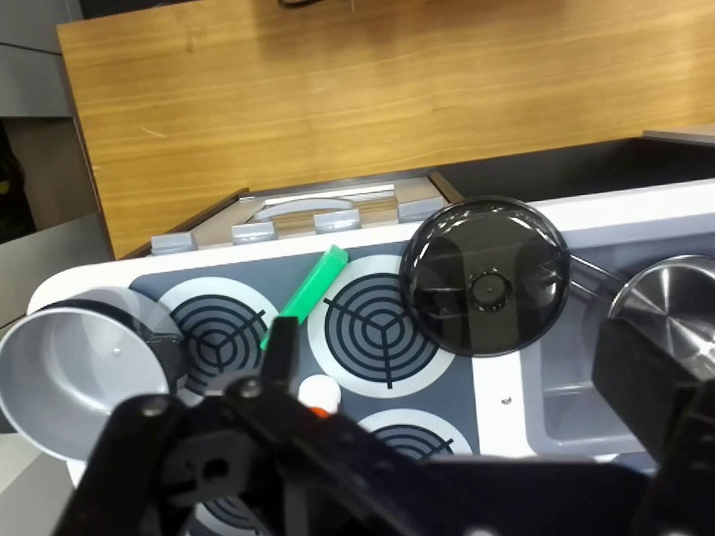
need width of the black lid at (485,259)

Around 4.7 inches

